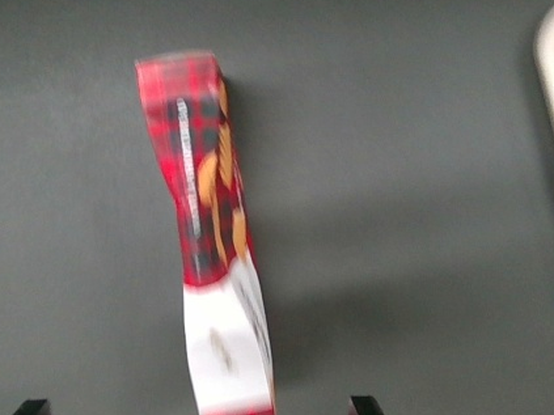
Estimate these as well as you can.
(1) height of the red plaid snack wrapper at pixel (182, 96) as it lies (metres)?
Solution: 0.108m
